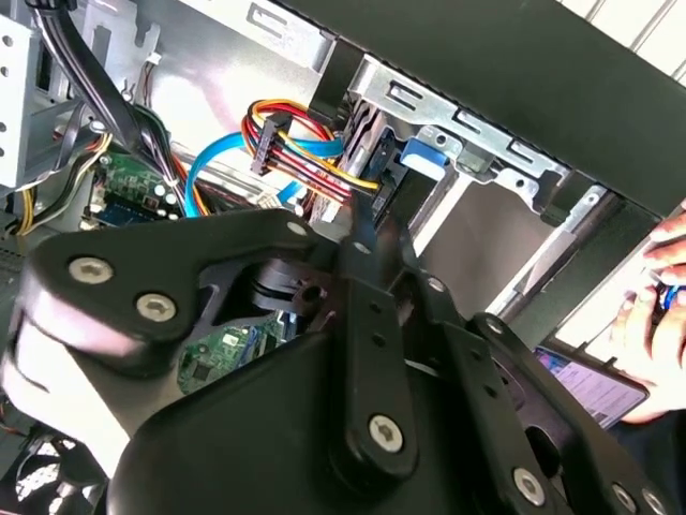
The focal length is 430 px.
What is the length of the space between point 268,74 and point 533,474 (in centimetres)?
28.5

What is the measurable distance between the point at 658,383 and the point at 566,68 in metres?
0.417

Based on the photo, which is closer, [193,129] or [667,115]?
[667,115]

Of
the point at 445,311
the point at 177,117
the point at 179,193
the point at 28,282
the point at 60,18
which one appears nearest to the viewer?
the point at 28,282

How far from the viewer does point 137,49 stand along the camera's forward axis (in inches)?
8.99

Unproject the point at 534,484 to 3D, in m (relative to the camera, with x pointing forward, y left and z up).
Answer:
(0.067, -0.031, -0.037)

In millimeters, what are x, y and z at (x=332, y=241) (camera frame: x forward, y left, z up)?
(119, 2, 4)

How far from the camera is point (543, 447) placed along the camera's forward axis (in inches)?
3.81

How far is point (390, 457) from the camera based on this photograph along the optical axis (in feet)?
0.199

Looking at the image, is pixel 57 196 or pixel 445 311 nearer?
pixel 445 311

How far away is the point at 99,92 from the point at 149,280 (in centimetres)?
14.6

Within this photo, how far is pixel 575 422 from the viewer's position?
9.2cm

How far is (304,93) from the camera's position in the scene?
0.296 m

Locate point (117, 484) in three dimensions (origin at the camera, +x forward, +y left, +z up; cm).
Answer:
(5.2, 2.8, -2.9)

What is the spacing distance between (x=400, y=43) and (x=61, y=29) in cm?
13.2

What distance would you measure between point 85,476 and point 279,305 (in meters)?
0.328

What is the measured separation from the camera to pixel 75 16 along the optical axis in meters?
0.222

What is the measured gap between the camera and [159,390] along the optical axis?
2.69 inches

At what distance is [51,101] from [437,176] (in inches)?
10.83

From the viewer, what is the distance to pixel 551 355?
0.406 metres

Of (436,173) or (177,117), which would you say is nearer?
(436,173)

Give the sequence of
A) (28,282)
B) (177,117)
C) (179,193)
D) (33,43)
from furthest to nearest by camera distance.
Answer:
(177,117), (179,193), (33,43), (28,282)

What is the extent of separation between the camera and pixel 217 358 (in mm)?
409
